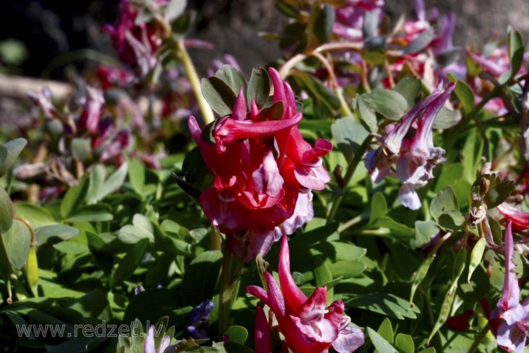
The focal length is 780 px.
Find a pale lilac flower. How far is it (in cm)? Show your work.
Position in the image: (421, 154)
Opposite edges: (405, 206), (450, 83)
Apparent size = √((450 − 405)² + (206 − 83)²) = 131 px
Actual size ≈ 3.2 cm
Depth = focal length × actual size / apparent size = 780 × 3.2 / 131 = 19.1 cm
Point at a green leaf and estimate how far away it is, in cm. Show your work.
Position in the image: (384, 305)
Opposite edges: (344, 301), (419, 311)
Apparent size = √((419 − 344)² + (311 − 301)²) = 76 px
Actual size ≈ 1.9 cm
Depth = focal length × actual size / apparent size = 780 × 1.9 / 76 = 19.5 cm
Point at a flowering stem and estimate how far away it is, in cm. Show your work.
Position in the image: (349, 176)
Opposite edges: (327, 223), (369, 135)
Apparent size = √((369 − 327)² + (223 − 135)²) = 98 px
Actual size ≈ 2.6 cm
Depth = focal length × actual size / apparent size = 780 × 2.6 / 98 = 20.7 cm
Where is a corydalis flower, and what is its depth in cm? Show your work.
Position in the image: (260, 173)
Opposite edges: (247, 260), (273, 70)
Apparent size = √((273 − 247)² + (260 − 70)²) = 192 px
Actual size ≈ 4.1 cm
Depth = focal length × actual size / apparent size = 780 × 4.1 / 192 = 16.7 cm
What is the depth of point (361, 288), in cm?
20.8
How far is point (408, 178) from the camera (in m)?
0.19
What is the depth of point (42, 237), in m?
0.21
